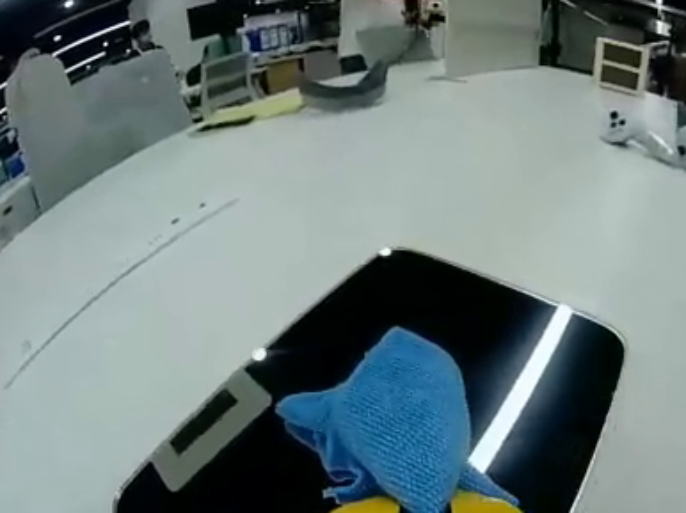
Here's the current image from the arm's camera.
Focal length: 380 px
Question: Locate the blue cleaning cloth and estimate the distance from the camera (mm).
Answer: (397, 412), 109 mm

